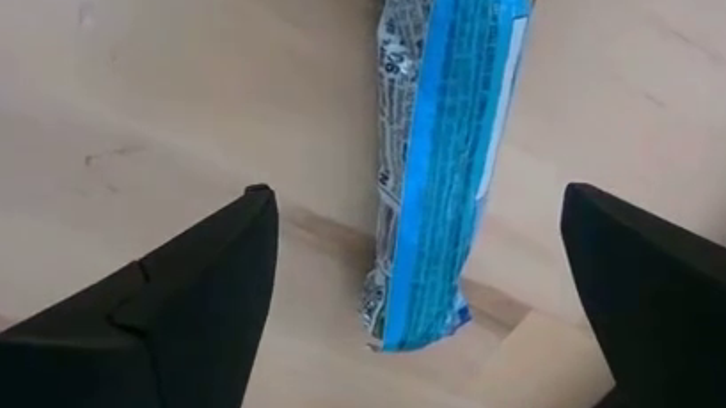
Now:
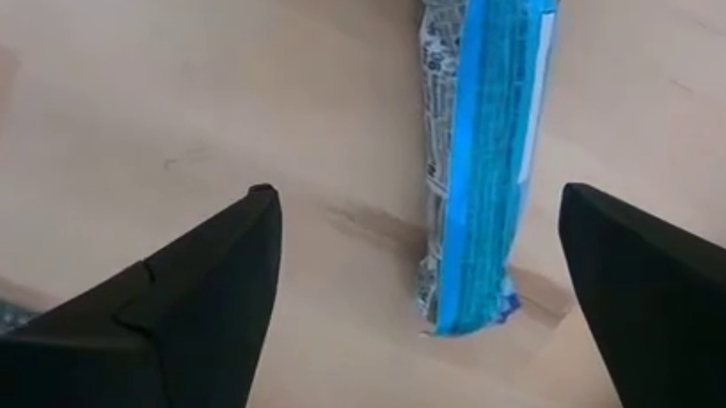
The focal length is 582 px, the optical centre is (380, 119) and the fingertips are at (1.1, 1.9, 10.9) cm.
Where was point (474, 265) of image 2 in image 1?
[424, 284]
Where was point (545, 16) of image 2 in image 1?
[517, 21]
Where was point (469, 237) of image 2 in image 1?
[420, 257]
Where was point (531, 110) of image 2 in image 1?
[495, 123]
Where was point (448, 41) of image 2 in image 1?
[408, 42]
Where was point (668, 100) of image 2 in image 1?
[636, 113]
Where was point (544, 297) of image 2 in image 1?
[495, 308]
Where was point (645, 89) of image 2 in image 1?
[614, 101]
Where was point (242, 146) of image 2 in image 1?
[174, 147]
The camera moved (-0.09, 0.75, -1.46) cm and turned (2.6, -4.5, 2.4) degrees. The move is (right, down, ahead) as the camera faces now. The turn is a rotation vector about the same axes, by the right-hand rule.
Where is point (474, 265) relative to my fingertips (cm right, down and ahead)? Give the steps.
In image 1: (424, 284)
Lens distortion: small
With the camera's turn undone = (424, 284) rotated by (-2.6, 4.5, -2.4) degrees = (479, 312)
Parallax in y = 312 - 265 = 47 px
Pixels from centre = 312 - 119 = 193 px
Depth = (focal length * move down - pixels from centre * move ahead) / parallax = (582 * 0.75 - 193 * (-1.46)) / 47 = (436.5 - (-281.78)) / 47 = 718.28 / 47 = 15.3 cm
Right of the camera = (x - centre x) * depth / focal length = (474 - 380) * 15.3 / 582 = 2.5 cm
Down from the camera = (y - centre y) * depth / focal length = (265 - 119) * 15.3 / 582 = 3.8 cm
From the fingertips = (right, down, depth) - fingertips = (2.5, 3.8, 15.3) - (1.1, 1.9, 10.9) = (1.4, 1.9, 4.4) cm
If I closed now, would that point be between the fingertips? no
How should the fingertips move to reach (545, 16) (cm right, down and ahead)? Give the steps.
In image 1: (517, 21)
Lens distortion: small
With the camera's turn undone = (517, 21) rotated by (-2.6, 4.5, -2.4) degrees = (561, 39)
Parallax in y = 39 - 16 = 23 px
Pixels from centre = 39 - 119 = -80 px
Depth = (focal length * move down - pixels from centre * move ahead) / parallax = (582 * 0.75 - (-80) * (-1.46)) / 23 = (436.5 - 116.8) / 23 = 319.7 / 23 = 13.9 cm
Right of the camera = (x - centre x) * depth / focal length = (545 - 380) * 13.9 / 582 = 3.9 cm
Down from the camera = (y - centre y) * depth / focal length = (16 - 119) * 13.9 / 582 = -2.5 cm
From the fingertips = (right, down, depth) - fingertips = (3.9, -2.5, 13.9) - (1.1, 1.9, 10.9) = (2.8, -4.4, 3.0) cm
If I closed now, would that point be between the fingertips? no
